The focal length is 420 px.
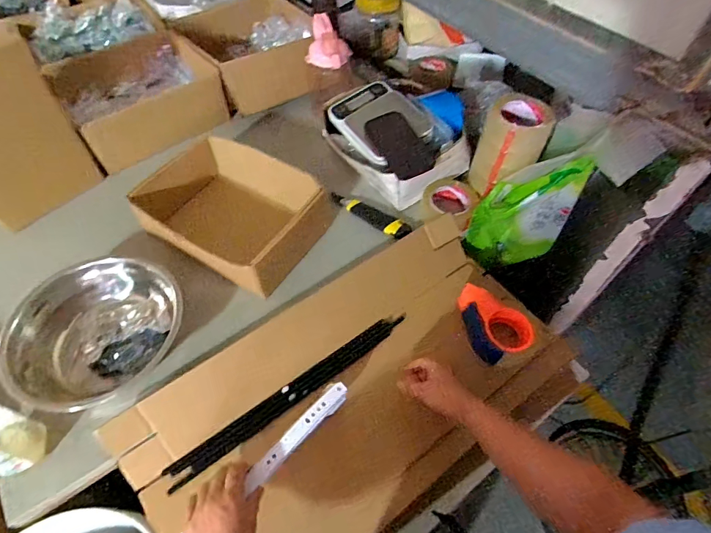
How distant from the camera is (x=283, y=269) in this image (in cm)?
74.9

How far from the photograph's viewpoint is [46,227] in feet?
2.75

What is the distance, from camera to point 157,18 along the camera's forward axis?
3.653 feet

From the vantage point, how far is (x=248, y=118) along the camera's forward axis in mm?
1018

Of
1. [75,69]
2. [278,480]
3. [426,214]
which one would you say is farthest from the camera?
[75,69]

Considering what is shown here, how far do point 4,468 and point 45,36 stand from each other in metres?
1.04

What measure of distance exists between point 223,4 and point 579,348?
50.61 inches

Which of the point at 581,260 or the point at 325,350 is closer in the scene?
the point at 325,350

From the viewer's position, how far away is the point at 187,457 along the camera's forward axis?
0.62 metres

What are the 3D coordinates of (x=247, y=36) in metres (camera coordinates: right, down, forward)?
(-0.312, -0.664, 1.205)

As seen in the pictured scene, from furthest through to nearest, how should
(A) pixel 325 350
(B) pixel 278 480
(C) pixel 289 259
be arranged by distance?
(C) pixel 289 259
(A) pixel 325 350
(B) pixel 278 480

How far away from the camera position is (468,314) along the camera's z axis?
737 millimetres

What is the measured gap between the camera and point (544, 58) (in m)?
0.73

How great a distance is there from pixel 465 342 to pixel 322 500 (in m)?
0.35

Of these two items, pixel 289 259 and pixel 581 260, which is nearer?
pixel 289 259

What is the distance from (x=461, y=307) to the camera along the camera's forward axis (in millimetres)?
745

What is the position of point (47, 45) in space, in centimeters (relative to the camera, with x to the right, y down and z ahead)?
(-78.0, -56.1, 105.6)

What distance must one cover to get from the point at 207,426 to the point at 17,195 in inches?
23.21

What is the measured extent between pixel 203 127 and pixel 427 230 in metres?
0.62

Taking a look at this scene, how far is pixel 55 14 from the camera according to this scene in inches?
42.29

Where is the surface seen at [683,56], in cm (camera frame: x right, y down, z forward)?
(45.9, -29.4, 58.3)

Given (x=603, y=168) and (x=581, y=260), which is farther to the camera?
(x=581, y=260)

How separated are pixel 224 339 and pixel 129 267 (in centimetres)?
19.2
